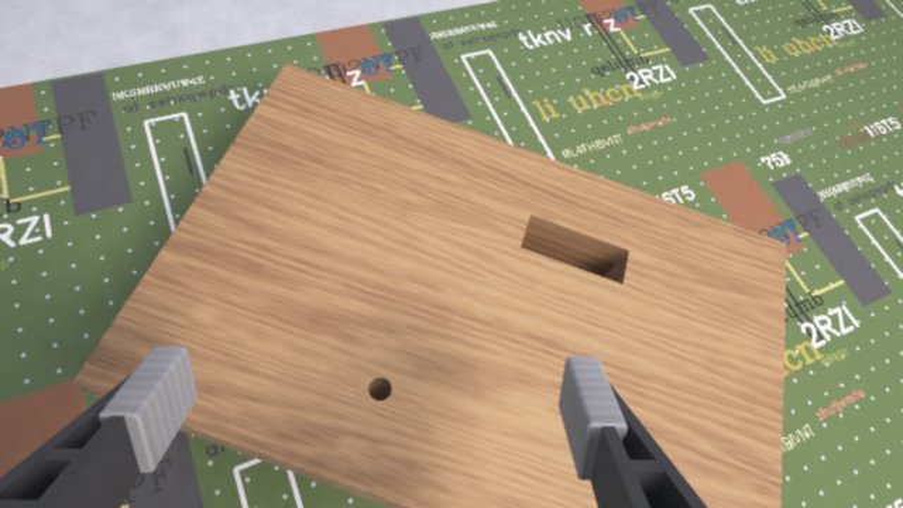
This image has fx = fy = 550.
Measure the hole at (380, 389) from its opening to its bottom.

11 mm

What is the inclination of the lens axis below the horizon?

62°

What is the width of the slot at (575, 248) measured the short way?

14 mm

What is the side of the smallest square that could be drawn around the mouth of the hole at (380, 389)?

7 mm

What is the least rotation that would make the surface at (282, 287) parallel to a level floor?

0°

